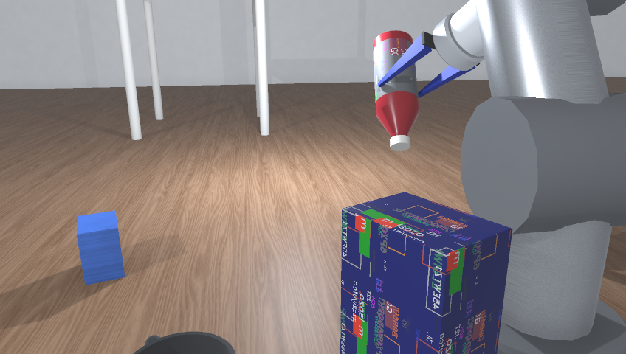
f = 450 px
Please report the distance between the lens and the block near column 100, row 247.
20.1 inches
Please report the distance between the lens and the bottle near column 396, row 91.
27.0 inches
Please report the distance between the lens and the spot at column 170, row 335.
11.5 inches
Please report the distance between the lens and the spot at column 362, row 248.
11.6 inches
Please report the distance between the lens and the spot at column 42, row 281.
20.7 inches
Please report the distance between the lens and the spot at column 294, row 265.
21.9 inches
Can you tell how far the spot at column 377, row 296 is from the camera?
11.4 inches
